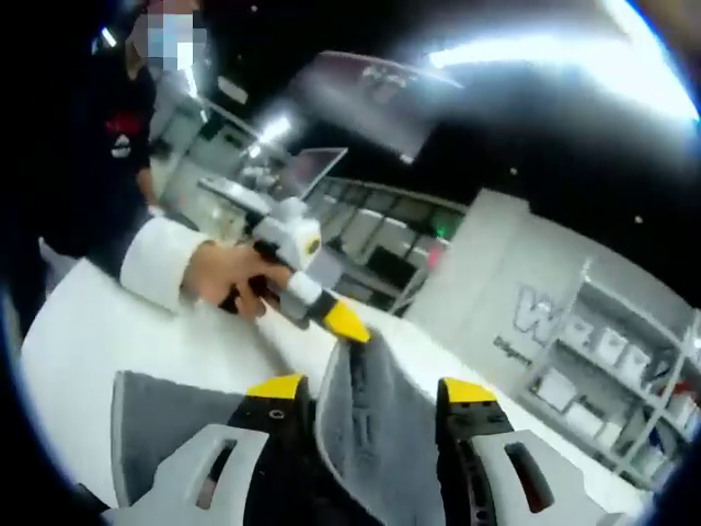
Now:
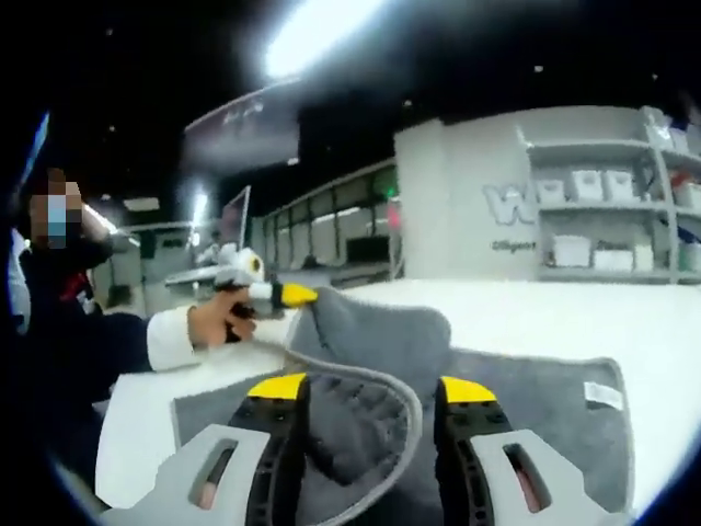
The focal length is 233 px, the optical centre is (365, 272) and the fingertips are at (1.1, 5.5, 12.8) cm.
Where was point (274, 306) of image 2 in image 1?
[307, 313]
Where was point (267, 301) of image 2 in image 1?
[305, 306]
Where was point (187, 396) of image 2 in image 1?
[146, 374]
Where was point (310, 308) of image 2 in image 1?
[350, 348]
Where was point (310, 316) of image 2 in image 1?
[347, 359]
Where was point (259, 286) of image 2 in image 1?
[306, 281]
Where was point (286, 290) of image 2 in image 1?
[336, 310]
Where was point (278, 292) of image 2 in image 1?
[325, 304]
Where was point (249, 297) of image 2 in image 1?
[286, 286]
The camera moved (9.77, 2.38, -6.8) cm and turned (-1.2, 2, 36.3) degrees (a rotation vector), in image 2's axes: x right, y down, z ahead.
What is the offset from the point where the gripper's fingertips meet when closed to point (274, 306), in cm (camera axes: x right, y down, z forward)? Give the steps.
Same point in image 1: (307, 313)
Lens distortion: too large to triangulate
Depth ≈ 31.1 cm
Right of the camera ≈ -13.0 cm
Down from the camera ≈ 4.9 cm
Offset = (right, down, depth) − fingertips = (-13.0, 4.9, 31.1) − (1.1, 5.5, 12.8) = (-14.1, -0.6, 18.3) cm
Would the fingertips close on that exact spot? no
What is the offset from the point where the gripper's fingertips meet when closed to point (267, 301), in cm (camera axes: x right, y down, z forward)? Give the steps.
Same point in image 1: (305, 306)
Lens distortion: too large to triangulate
Depth ≈ 30.8 cm
Right of the camera ≈ -13.9 cm
Down from the camera ≈ 4.2 cm
Offset = (right, down, depth) − fingertips = (-13.9, 4.2, 30.8) − (1.1, 5.5, 12.8) = (-15.0, -1.3, 18.0) cm
Would the fingertips close on that exact spot? no
